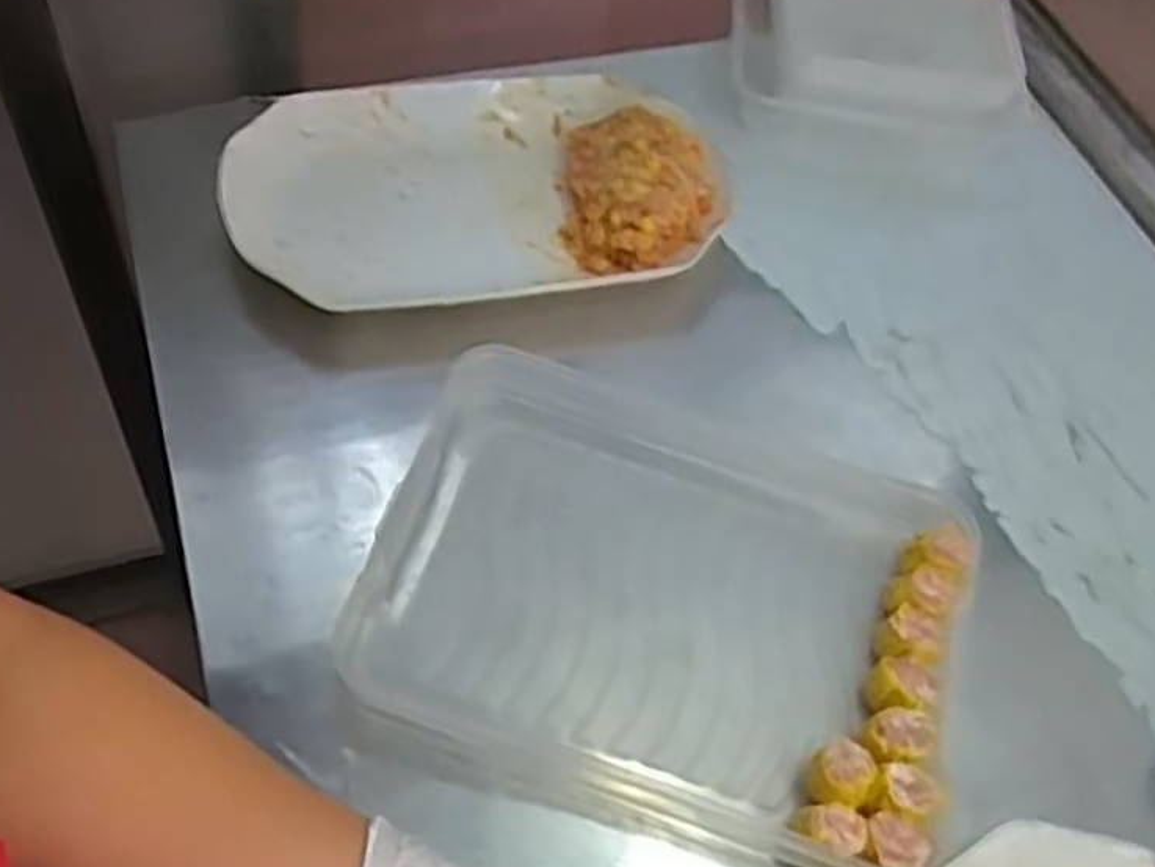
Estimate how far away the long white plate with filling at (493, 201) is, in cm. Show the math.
Edges: (223, 224), (723, 184)
Actual size ≈ 32.6 cm
Size in pixels = √((723 − 223)² + (224 − 184)²) = 502 px
Focal length ≈ 1090 px
Depth = focal length × actual size ÷ size in pixels = 1090 × 32.6 ÷ 502 = 70.8 cm
